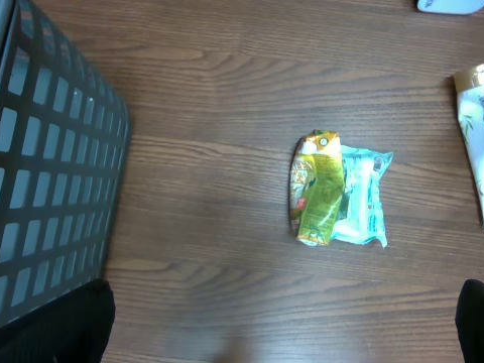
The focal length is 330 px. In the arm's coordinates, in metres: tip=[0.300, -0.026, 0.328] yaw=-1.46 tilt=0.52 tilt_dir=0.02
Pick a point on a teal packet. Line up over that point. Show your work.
Teal packet: pixel (360, 226)
Spot straight below the gripper: (264, 224)
Error right in the image: about 0.117 m
Error up in the image: about 0.001 m
Image right, in the arm's axes = (cos(yaw), sin(yaw)) = (cos(-1.46), sin(-1.46)) = (0.111, -0.994)
Image up, in the arm's axes = (-sin(yaw), cos(yaw)) = (0.994, 0.111)
Move = error right * image right + error up * image up = 0.117 * (0.111, -0.994) + 0.001 * (0.994, 0.111) = (0.014, -0.116) m
New position = tip + move = (0.300, -0.026) + (0.014, -0.116) = (0.314, -0.142) m
Distance to move = sqrt(0.014^2 + (-0.116)^2) = 0.117 m
Already lined up (within 0.02 m)? 0.117 >= 0.02, so no
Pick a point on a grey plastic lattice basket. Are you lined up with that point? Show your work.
Grey plastic lattice basket: pixel (43, 125)
Spot straight below the gripper: (264, 224)
Error right in the image: about -0.159 m
Error up in the image: about 0.081 m
Image right, in the arm's axes = (cos(yaw), sin(yaw)) = (cos(-1.46), sin(-1.46)) = (0.111, -0.994)
Image up, in the arm's axes = (-sin(yaw), cos(yaw)) = (0.994, 0.111)
Move = error right * image right + error up * image up = -0.159 * (0.111, -0.994) + 0.081 * (0.994, 0.111) = (0.063, 0.167) m
New position = tip + move = (0.300, -0.026) + (0.063, 0.167) = (0.363, 0.141) m
Distance to move = sqrt(0.063^2 + 0.167^2) = 0.178 m
Lined up (within 0.02 m)? 0.178 >= 0.02, so no
